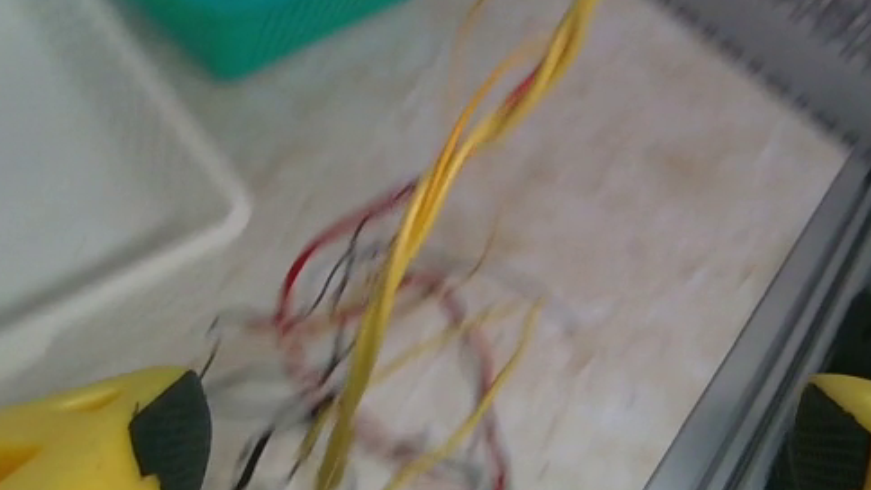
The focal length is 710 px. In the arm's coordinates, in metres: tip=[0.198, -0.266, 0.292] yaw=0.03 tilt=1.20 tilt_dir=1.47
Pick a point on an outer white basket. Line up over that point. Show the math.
Outer white basket: pixel (76, 182)
Going straight down, the gripper lands: below the picture
Offset right in the picture ≈ -0.153 m
Offset up in the picture ≈ 0.206 m
Picture right, in the arm's axes = (cos(yaw), sin(yaw)) = (cos(0.03), sin(0.03)) = (1.000, 0.030)
Picture up, in the arm's axes = (-sin(yaw), cos(yaw)) = (-0.030, 1.000)
Move = offset right * picture right + offset up * picture up = -0.153 * (1.000, 0.030) + 0.206 * (-0.030, 1.000) = (-0.159, 0.201) m
Target = tip + move = (0.198, -0.266) + (-0.159, 0.201) = (0.039, -0.065) m
Length of the move = sqrt((-0.159)^2 + 0.201^2) = 0.256 m
Lined up before moving (within 0.02 m)? 0.256 >= 0.02, so no
